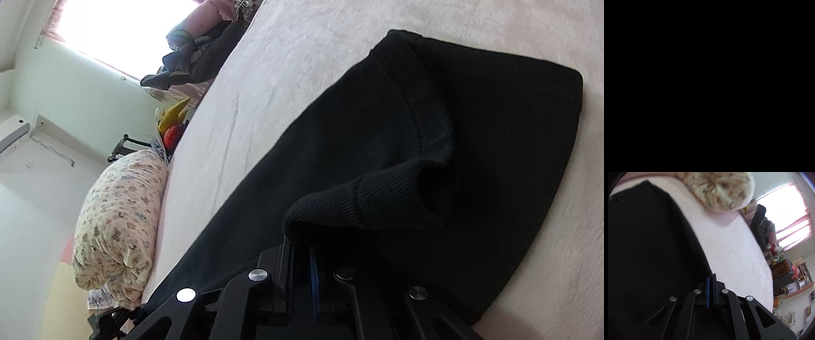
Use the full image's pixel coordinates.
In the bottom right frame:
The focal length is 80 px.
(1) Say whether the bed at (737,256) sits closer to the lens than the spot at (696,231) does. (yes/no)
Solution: no
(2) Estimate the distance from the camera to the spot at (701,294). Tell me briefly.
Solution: Roughly 0.075 metres from the viewpoint.
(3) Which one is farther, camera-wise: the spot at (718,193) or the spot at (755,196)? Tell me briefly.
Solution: The spot at (755,196) is deeper.
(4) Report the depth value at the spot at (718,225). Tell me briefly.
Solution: About 0.312 metres from the camera.
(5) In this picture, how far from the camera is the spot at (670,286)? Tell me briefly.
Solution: 0.117 metres, roughly.
